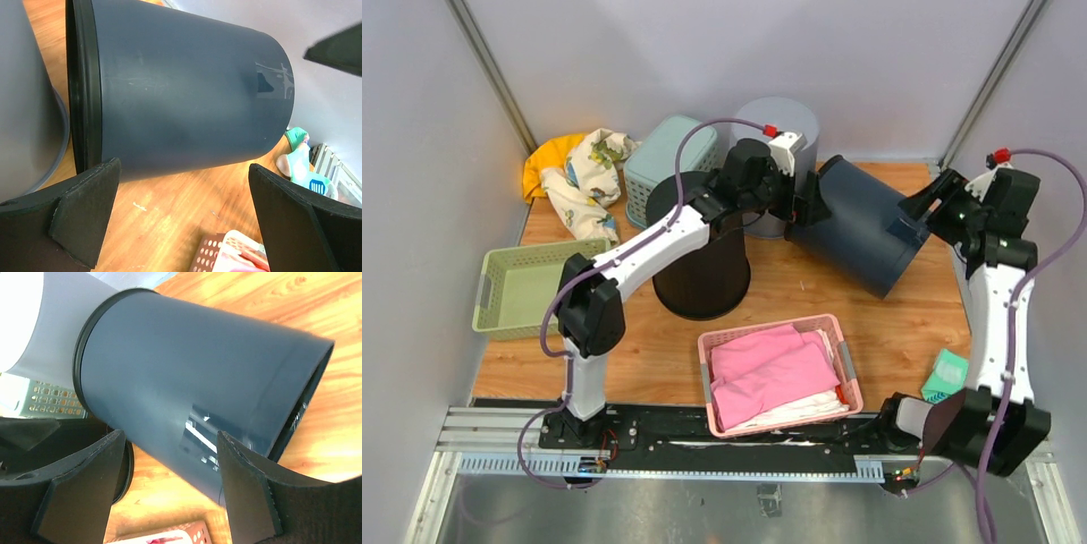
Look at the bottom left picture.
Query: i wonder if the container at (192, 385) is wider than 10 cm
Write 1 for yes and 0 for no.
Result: 1
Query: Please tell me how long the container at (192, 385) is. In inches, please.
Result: 13.1 in.
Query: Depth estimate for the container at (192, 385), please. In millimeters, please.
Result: I'd say 208 mm.
